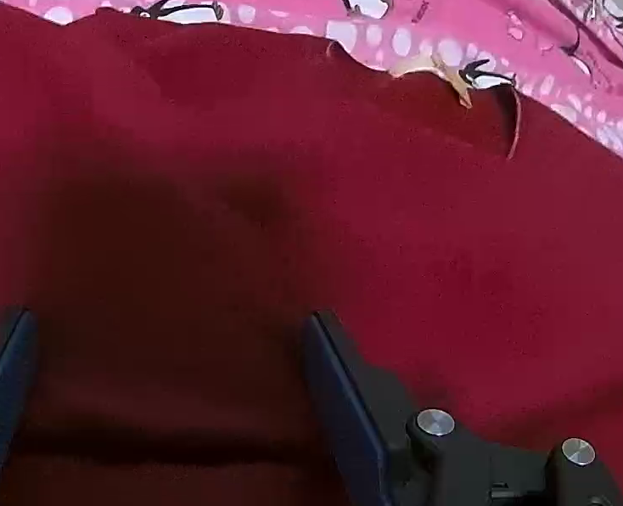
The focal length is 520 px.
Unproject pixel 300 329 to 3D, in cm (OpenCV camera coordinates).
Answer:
(-0.2, 1.8, 12.4)

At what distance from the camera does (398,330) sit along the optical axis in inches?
5.48

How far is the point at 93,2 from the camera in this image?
219 millimetres

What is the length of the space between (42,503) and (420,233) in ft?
0.41

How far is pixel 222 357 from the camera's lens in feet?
0.37

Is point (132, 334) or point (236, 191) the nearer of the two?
point (132, 334)

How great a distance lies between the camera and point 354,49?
25.8 cm

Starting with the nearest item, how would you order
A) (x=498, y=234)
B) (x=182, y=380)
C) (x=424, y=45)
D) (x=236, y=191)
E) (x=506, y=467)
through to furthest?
(x=506, y=467)
(x=182, y=380)
(x=236, y=191)
(x=498, y=234)
(x=424, y=45)

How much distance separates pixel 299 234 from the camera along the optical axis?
141 millimetres

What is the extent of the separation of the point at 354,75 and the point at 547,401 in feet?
0.49

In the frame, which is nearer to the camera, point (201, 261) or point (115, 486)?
point (115, 486)

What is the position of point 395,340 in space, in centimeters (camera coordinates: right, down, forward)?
(2.3, 2.3, 13.7)

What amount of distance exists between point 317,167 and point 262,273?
0.04m

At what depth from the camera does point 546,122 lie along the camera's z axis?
257 millimetres

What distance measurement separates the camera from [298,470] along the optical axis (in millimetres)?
108

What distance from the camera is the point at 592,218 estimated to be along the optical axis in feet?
0.71

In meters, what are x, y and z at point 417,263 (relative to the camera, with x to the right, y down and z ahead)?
(0.031, 0.003, 0.153)

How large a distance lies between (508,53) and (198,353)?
0.933 ft

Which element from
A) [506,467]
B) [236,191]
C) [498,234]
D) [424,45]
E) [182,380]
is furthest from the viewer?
[424,45]

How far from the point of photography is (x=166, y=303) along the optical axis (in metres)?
0.12

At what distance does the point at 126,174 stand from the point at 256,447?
2.93 inches

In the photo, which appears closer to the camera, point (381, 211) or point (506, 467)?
point (506, 467)

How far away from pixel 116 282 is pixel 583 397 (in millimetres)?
146
